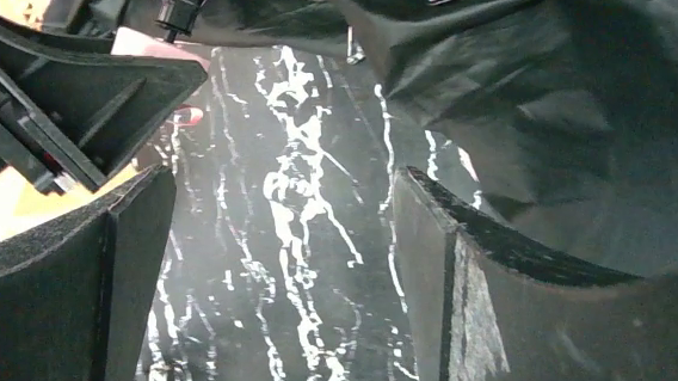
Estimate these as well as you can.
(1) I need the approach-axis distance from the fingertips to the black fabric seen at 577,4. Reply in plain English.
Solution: The forward distance from the fingertips along the gripper's pointing direction to the black fabric seen at 577,4 is 101 millimeters.
